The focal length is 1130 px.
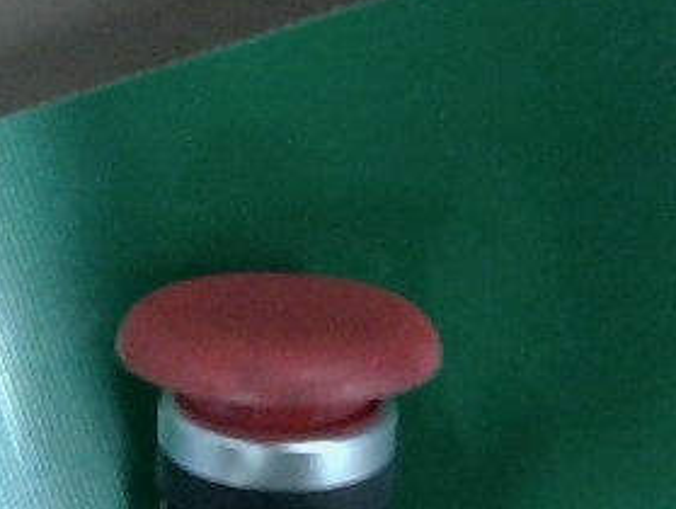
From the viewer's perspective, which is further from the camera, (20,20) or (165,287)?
(20,20)

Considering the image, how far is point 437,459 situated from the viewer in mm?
167

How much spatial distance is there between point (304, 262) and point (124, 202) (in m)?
0.027

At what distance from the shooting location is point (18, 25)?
215 mm

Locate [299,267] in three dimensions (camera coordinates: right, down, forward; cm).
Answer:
(-0.5, 0.2, 15.9)

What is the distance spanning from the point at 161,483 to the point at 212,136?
48mm

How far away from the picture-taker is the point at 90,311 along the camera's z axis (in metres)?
0.158

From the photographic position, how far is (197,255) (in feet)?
0.516

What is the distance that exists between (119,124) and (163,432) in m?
0.042

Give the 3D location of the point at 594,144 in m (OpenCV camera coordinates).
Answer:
(0.034, -0.015, 0.160)

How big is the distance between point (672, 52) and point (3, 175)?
0.092 meters

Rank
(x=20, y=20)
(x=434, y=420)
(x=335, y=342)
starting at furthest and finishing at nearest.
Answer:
1. (x=20, y=20)
2. (x=434, y=420)
3. (x=335, y=342)

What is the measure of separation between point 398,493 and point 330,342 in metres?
0.036

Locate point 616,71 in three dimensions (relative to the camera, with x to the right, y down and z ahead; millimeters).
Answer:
(37, -25, 158)

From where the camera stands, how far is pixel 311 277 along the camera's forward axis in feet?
0.512

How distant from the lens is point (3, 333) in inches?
6.18

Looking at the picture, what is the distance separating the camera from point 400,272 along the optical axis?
161 millimetres

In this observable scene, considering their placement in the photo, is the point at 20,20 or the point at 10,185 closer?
the point at 10,185

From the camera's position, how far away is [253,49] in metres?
0.152

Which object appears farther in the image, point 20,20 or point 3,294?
point 20,20

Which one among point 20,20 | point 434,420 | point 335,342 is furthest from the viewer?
point 20,20

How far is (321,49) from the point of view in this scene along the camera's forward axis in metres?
0.153

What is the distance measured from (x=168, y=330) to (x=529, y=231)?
5.3 centimetres
